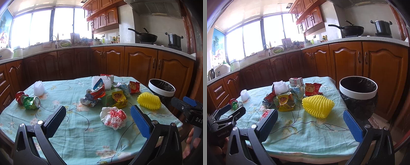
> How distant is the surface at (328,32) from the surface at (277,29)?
About 165.7 centimeters.
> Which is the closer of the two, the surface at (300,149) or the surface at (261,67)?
I'd say the surface at (300,149).
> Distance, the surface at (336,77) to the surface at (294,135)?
Around 93.6 centimeters.
